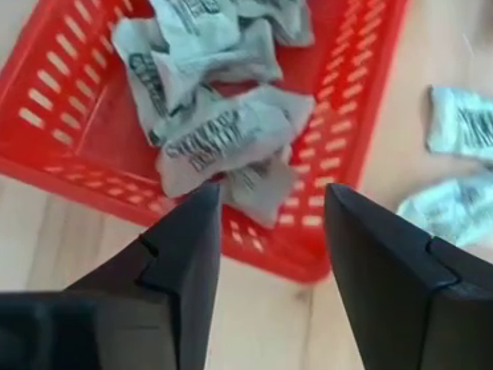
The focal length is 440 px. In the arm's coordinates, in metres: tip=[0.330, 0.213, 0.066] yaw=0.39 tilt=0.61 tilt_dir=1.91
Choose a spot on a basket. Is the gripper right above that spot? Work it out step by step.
Basket: at (106, 142)
Spot straight below the gripper: (261, 219)
Error right in the picture ≈ -0.063 m
Error up in the picture ≈ 0.031 m
Picture right, in the arm's axes = (cos(yaw), sin(yaw)) = (cos(0.39), sin(0.39)) = (0.925, 0.380)
Picture up, in the arm's axes = (-sin(yaw), cos(yaw)) = (-0.380, 0.925)
Move = error right × picture right + error up × picture up = -0.063 × (0.925, 0.380) + 0.031 × (-0.380, 0.925) = (-0.070, 0.005) m
Target = tip + move = (0.330, 0.213) + (-0.070, 0.005) = (0.260, 0.218) m
Distance to move = √((-0.070)² + 0.005²) = 0.070 m
Lined up (within 0.02 m)? 0.070 ≥ 0.02, so no
